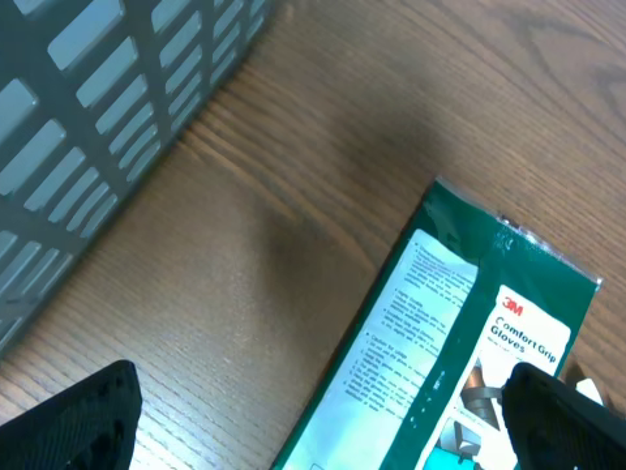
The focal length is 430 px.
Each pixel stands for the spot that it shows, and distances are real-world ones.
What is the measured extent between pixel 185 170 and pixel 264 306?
10.3cm

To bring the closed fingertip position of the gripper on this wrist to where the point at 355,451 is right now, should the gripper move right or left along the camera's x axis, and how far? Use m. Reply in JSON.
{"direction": "right", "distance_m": 0.024}

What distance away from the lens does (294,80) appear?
1.012ft

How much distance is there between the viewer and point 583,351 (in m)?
0.296

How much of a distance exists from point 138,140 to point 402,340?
0.187 metres

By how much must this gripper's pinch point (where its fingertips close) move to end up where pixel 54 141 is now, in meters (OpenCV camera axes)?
(-0.082, -0.063, 0.038)

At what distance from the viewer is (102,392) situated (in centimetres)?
8.0

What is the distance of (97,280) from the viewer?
25.8cm

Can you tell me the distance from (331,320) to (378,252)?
0.184 ft

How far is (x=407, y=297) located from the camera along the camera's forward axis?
27.2 cm

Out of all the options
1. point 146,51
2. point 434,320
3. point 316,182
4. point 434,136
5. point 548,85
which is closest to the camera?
point 146,51

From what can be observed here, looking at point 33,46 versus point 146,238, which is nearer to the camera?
point 33,46

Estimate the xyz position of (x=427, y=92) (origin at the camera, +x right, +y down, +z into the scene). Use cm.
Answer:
(8.8, -11.0, 32.4)

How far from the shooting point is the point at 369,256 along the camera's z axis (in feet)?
0.942

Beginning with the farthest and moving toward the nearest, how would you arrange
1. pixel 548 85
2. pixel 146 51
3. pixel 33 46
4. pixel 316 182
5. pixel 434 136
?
1. pixel 548 85
2. pixel 434 136
3. pixel 316 182
4. pixel 146 51
5. pixel 33 46

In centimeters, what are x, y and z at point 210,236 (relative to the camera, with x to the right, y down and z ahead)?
(-6.6, 0.1, 27.4)

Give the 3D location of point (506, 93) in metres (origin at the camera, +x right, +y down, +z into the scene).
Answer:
(0.155, -0.113, 0.335)

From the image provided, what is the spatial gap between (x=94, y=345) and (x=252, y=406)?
10.0cm

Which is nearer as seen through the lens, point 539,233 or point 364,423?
point 364,423

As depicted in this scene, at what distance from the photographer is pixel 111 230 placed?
10.46 inches

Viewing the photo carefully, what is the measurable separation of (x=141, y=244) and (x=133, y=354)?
66 mm

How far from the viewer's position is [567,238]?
1.032 ft

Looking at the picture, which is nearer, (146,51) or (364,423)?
(146,51)

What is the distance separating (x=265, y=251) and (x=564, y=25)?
325mm

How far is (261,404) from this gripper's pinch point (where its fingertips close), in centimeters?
17.8

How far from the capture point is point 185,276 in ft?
0.873

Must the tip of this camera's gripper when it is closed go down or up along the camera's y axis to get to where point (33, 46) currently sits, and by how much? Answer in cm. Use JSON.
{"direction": "up", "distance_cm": 8.0}
